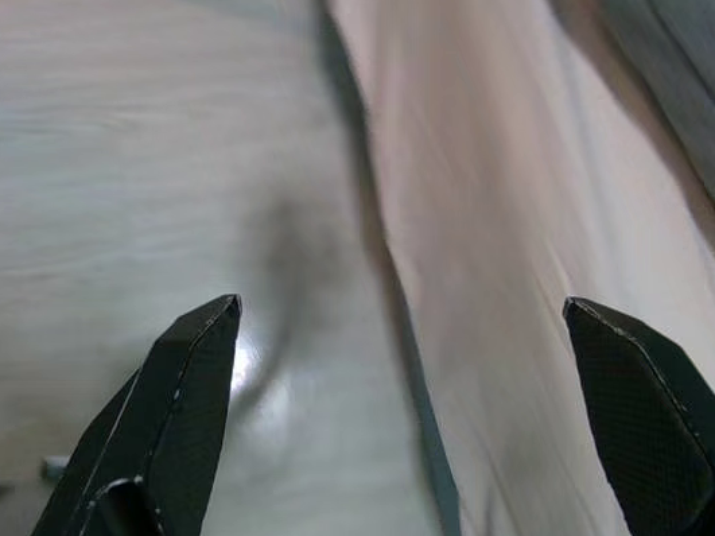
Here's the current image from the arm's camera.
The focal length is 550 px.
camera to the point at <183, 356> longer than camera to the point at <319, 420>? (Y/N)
N.
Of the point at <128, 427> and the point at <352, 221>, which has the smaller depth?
The point at <128, 427>.
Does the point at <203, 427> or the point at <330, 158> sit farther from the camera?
The point at <330, 158>.
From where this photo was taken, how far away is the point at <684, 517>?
~73 mm.
